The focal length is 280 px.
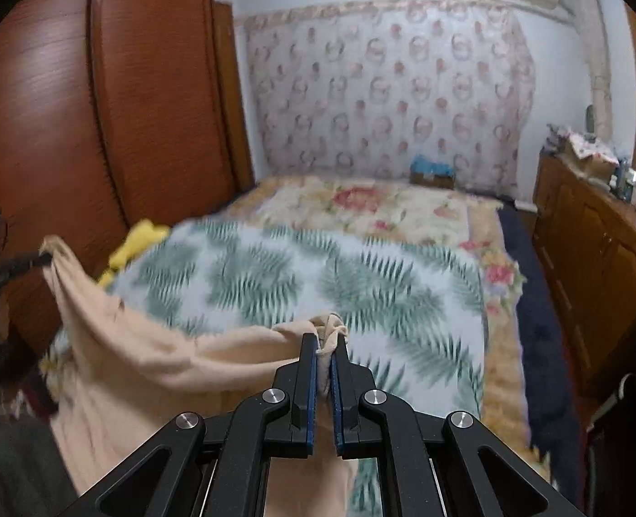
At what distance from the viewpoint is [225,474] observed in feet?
0.14

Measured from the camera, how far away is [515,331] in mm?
585

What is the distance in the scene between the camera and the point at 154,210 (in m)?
1.07

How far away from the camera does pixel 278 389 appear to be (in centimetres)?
7.6

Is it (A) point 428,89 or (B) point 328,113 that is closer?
(A) point 428,89

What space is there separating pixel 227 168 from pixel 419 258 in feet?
4.42

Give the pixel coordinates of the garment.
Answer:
[147,358]

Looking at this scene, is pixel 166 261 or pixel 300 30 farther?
pixel 300 30

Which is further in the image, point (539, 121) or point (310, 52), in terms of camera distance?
point (310, 52)

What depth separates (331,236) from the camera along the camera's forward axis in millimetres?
531

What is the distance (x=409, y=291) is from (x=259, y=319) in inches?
8.40

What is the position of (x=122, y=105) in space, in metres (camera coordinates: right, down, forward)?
(-0.769, -0.610, 0.778)

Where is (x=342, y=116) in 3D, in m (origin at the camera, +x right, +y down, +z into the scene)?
(0.191, -1.120, 2.002)

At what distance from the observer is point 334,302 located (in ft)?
1.26

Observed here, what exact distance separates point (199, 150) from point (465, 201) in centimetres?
139.4

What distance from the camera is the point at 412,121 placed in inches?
72.41

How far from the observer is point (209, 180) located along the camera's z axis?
4.490ft

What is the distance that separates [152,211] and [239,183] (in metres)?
0.65
